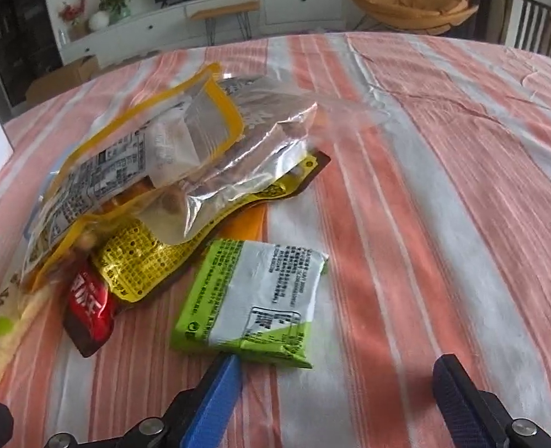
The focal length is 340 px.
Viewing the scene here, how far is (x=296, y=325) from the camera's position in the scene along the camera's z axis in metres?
0.120

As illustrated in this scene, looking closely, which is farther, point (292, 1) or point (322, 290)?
point (292, 1)

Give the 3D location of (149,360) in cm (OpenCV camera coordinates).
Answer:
(-5.6, 5.6, 13.0)

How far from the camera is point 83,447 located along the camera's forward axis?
66 millimetres

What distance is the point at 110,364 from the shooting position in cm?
13.1

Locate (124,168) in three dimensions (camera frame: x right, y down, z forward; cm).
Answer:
(-6.7, -2.6, 13.9)

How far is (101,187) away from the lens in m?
0.137

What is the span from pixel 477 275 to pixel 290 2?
2695 mm

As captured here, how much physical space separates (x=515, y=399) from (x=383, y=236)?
0.098 metres

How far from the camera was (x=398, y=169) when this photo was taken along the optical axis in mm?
198

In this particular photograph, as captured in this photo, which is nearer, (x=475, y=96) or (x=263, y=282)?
(x=263, y=282)

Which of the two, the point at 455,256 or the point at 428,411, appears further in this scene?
the point at 455,256

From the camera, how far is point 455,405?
8.0 centimetres

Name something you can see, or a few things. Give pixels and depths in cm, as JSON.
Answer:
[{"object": "yellow-edged bag", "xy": [140, 153], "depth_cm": 14.1}, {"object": "yellow foil packet", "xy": [140, 258], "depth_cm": 15.4}]

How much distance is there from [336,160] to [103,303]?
0.155 metres

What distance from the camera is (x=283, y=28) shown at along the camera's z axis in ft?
7.668

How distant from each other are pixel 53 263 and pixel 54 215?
2.4cm

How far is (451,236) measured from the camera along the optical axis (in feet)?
0.509
